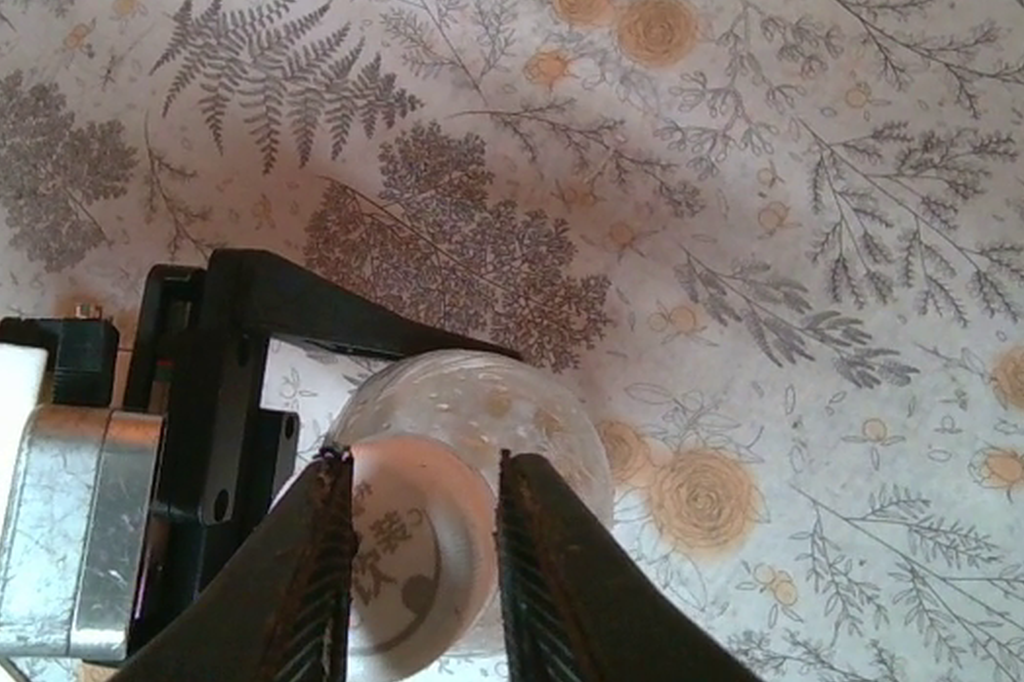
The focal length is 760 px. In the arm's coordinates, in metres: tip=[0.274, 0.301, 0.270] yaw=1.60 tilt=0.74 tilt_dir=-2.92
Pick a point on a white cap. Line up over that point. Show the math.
White cap: at (411, 565)
Spot straight below the gripper: (435, 492)
Gap right in the picture ≈ -0.003 m
Gap up in the picture ≈ -0.009 m
Picture right, in the arm's axes = (cos(yaw), sin(yaw)) = (cos(1.60), sin(1.60)) = (-0.029, 1.000)
Picture up, in the arm's axes = (-sin(yaw), cos(yaw)) = (-1.000, -0.029)
Move = gap right * picture right + gap up * picture up = -0.003 * (-0.029, 1.000) + (-0.009) * (-1.000, -0.029) = (0.009, -0.003) m
New position = tip + move = (0.274, 0.301) + (0.009, -0.003) = (0.283, 0.298) m
Length of the move = sqrt(0.009^2 + (-0.003)^2) = 0.009 m
Lined up to begin with (within 0.02 m)? 0.009 < 0.02, so yes
